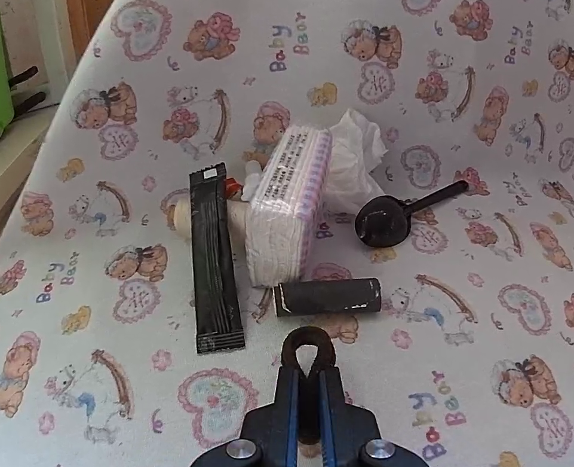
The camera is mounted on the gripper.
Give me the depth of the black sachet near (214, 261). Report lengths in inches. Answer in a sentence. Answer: The camera is separated from the black sachet near (214, 261) by 7 in.
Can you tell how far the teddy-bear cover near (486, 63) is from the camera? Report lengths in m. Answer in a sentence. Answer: In camera coordinates, the teddy-bear cover near (486, 63) has a depth of 0.21 m.
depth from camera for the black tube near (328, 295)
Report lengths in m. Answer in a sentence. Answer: The camera sees the black tube near (328, 295) at a depth of 0.16 m.
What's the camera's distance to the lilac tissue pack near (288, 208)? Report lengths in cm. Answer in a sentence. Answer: The lilac tissue pack near (288, 208) is at a depth of 15 cm.
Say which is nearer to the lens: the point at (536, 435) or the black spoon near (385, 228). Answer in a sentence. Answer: Between the point at (536, 435) and the black spoon near (385, 228), the one more in the foreground is the point at (536, 435).
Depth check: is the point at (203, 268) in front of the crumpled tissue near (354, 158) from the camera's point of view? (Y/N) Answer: Y.
